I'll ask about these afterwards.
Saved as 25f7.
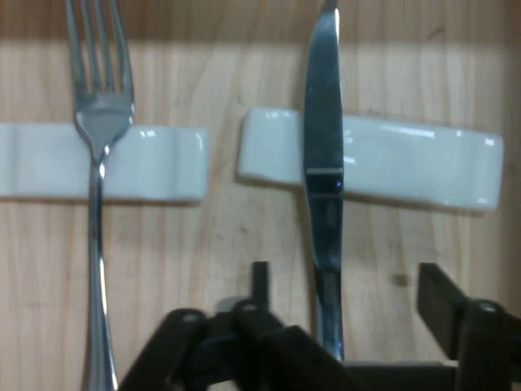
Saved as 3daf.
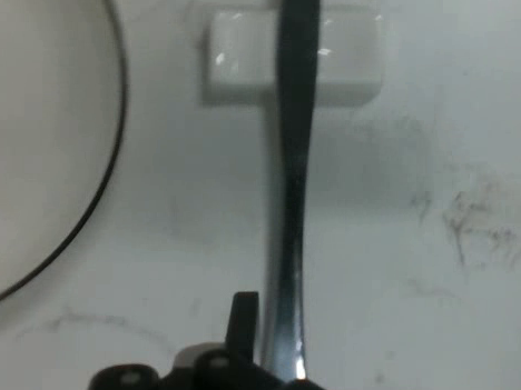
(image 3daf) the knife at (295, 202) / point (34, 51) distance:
124 mm
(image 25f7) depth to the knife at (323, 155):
223 mm
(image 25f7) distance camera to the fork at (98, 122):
231 mm
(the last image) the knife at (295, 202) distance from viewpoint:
277 mm
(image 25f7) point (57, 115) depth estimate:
241 mm
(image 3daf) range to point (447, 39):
283 mm
